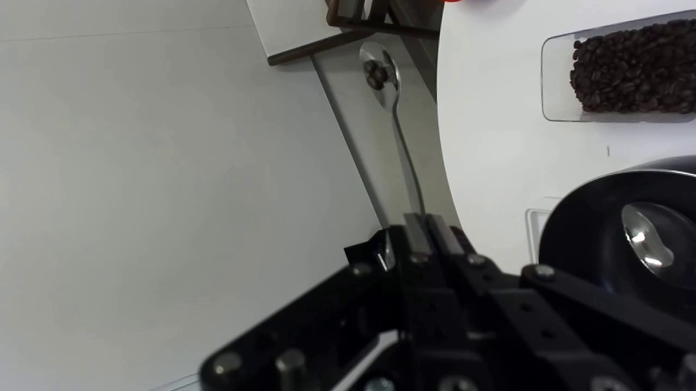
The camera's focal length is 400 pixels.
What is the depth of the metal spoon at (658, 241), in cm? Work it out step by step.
Actual span ≈ 7.9 cm
Edge pixels: (658, 204), (658, 277)
Span in pixels = 277 - 204 = 73 px
Depth = focal length · actual span / span in pixels = 400 · 7.9 / 73 = 43.3 cm
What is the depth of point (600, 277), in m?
0.473
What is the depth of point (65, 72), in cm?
129.3
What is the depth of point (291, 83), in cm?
165.6
